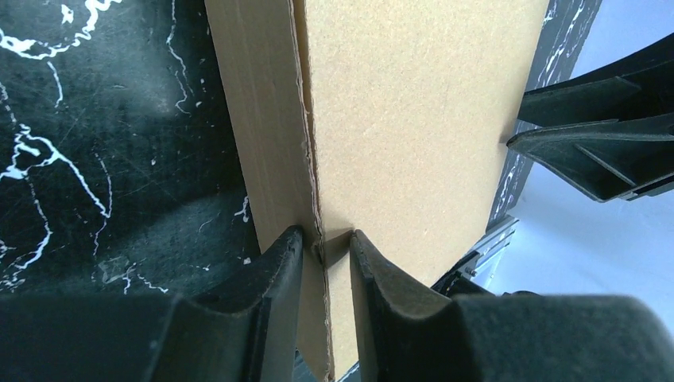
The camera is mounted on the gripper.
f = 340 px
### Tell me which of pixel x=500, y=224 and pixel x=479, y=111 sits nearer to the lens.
pixel x=479, y=111

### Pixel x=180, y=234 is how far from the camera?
0.158 meters

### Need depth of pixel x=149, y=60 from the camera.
0.120 meters

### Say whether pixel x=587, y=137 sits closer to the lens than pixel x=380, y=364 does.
no

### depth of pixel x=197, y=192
0.156 meters

